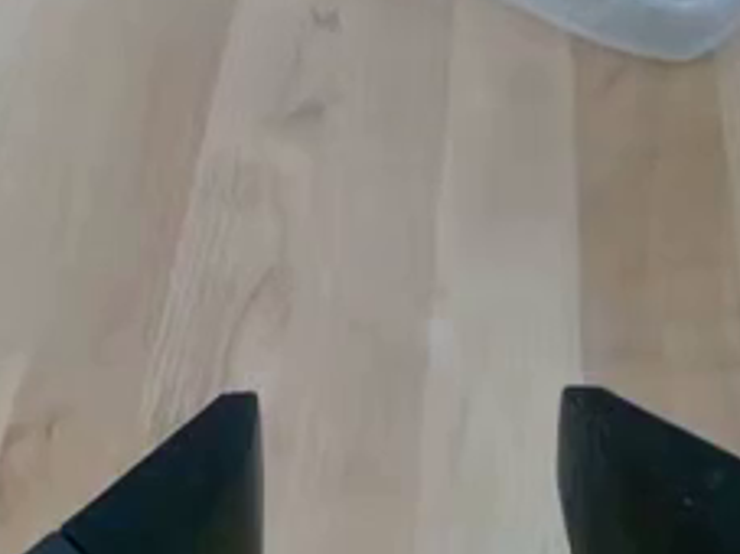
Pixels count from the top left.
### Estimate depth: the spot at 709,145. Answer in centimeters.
35.5 centimeters

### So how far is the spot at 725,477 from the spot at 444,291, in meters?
0.259 meters

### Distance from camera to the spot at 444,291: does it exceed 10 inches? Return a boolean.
true

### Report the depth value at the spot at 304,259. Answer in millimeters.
362 millimeters

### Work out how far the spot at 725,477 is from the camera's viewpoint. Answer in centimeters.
8.5 centimeters

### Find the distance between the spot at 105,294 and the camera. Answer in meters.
0.371 meters

